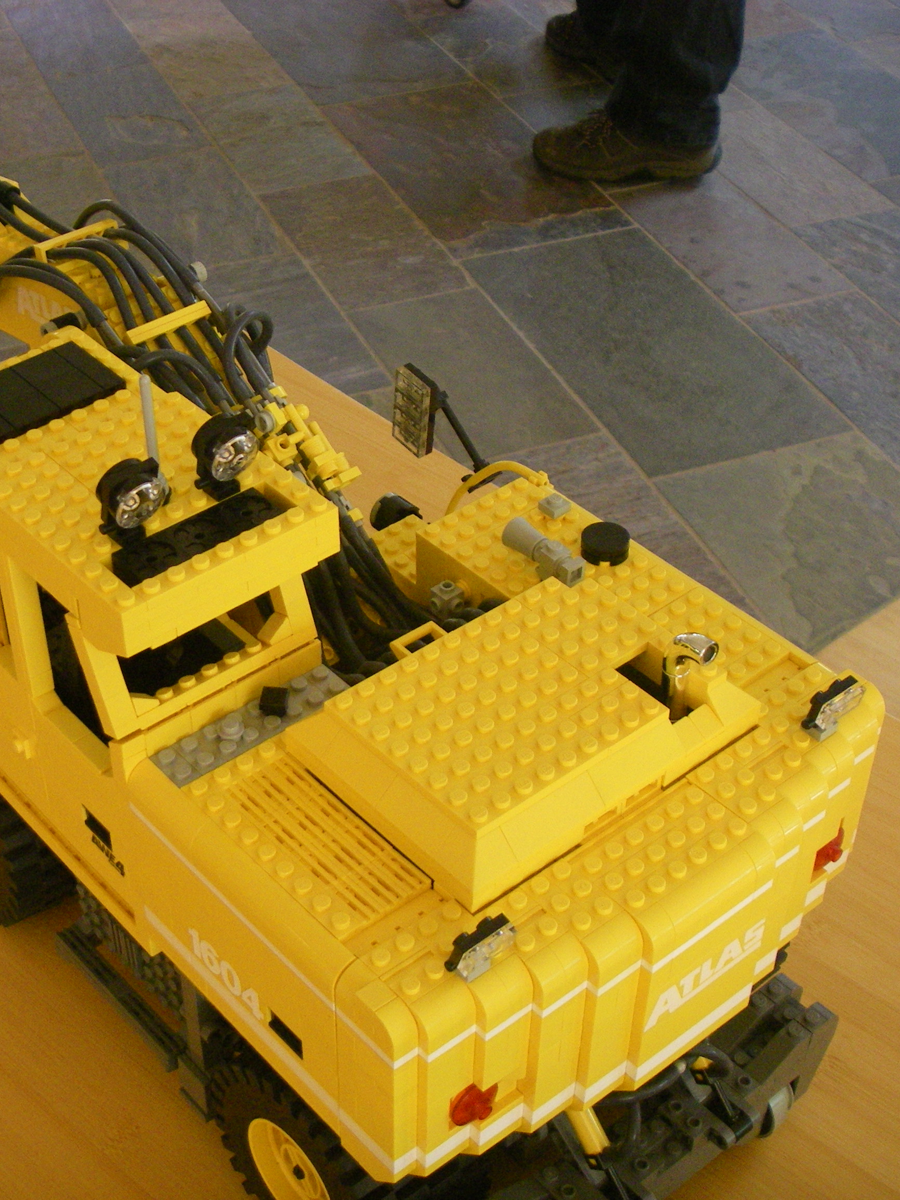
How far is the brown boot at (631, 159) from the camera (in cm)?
288.8
